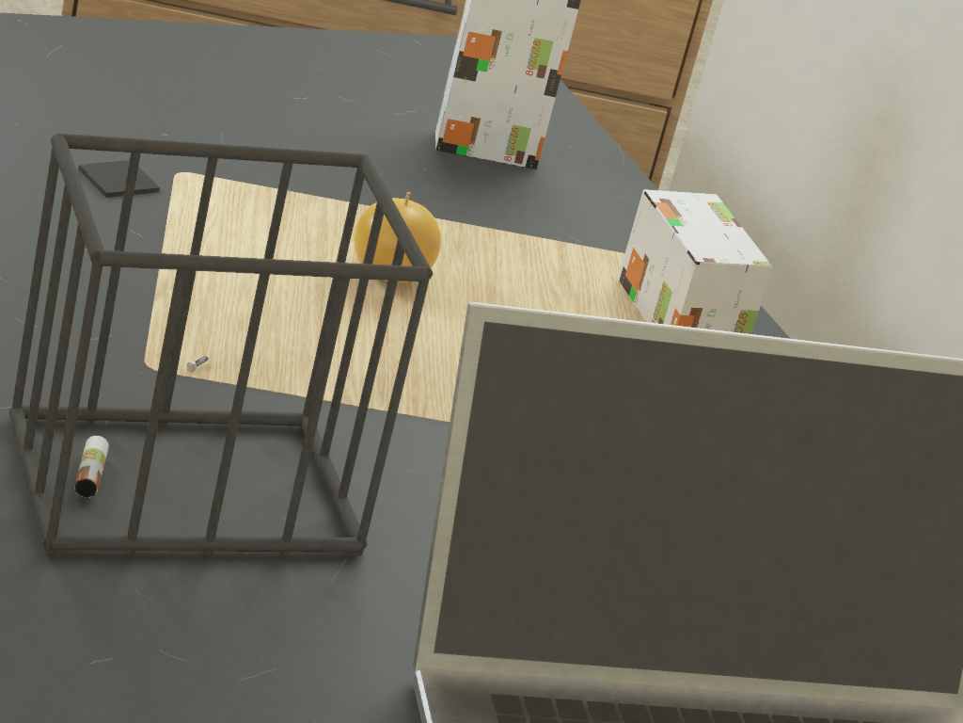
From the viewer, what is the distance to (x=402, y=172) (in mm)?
2007

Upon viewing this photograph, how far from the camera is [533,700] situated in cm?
141.6

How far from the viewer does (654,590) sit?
144.4 cm

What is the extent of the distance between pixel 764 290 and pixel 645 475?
0.435 metres

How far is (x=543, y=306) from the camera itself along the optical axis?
1861mm

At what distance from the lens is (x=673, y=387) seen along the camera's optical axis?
4.667 ft

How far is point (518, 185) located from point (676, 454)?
640mm

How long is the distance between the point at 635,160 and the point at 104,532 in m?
1.573

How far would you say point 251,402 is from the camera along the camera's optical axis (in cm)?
165.1

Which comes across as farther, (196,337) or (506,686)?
(196,337)

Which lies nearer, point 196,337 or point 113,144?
point 113,144

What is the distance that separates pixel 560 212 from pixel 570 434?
0.618m

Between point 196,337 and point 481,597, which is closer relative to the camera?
point 481,597

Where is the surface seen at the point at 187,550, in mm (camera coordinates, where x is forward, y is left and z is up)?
(1483, 175, -112)

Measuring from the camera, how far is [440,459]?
1.642 m

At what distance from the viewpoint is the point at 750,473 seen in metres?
1.444

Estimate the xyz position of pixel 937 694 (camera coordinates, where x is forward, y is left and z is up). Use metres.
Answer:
(1.501, -0.274, -0.200)
